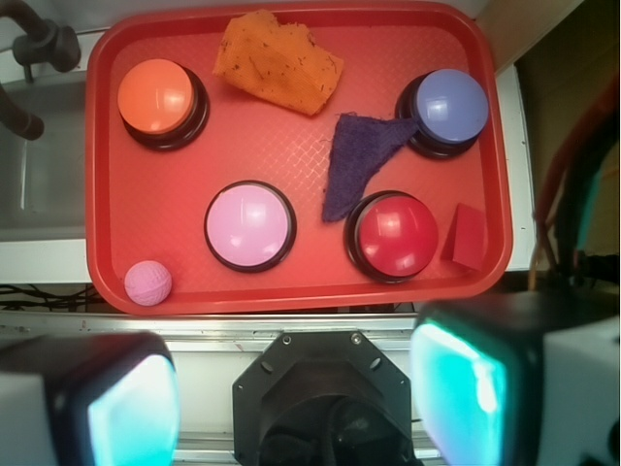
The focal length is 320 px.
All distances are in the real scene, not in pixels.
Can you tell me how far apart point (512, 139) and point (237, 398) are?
384 millimetres

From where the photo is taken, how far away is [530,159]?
0.34 m

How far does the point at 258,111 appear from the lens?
0.33 meters

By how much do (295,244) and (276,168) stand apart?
0.08m

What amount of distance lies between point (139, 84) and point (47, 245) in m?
0.19

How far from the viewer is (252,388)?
26.4 centimetres

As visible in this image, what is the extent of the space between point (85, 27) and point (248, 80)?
212 mm

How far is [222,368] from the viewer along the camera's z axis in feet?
1.00

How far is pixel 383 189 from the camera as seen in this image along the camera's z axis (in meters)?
0.33

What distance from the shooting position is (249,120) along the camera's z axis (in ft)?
1.07

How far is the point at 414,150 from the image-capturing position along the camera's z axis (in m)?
0.33

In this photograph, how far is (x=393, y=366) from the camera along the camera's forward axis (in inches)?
10.62

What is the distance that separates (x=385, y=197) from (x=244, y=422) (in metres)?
0.23

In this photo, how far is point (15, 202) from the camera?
0.31 m

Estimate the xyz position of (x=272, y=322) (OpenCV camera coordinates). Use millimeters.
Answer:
(-22, 81, 306)

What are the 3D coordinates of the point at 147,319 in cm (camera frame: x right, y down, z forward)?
(-14.2, 8.0, 30.5)

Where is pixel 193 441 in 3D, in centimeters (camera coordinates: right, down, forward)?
(-9.8, 19.6, 29.7)

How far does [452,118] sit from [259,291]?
24.7 cm
